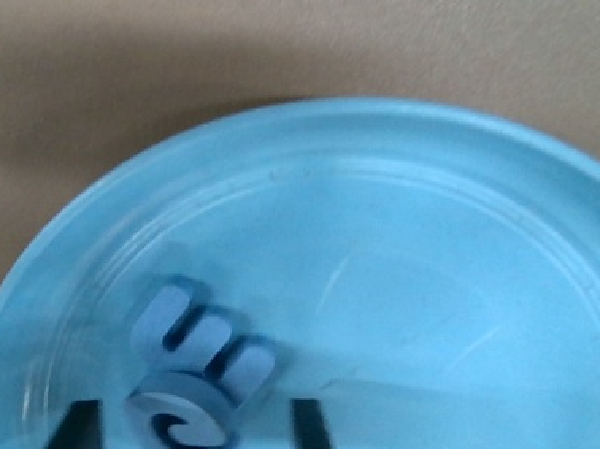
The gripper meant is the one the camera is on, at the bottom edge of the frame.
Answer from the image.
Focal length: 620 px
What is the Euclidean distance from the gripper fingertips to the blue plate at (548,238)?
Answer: 10.3 cm
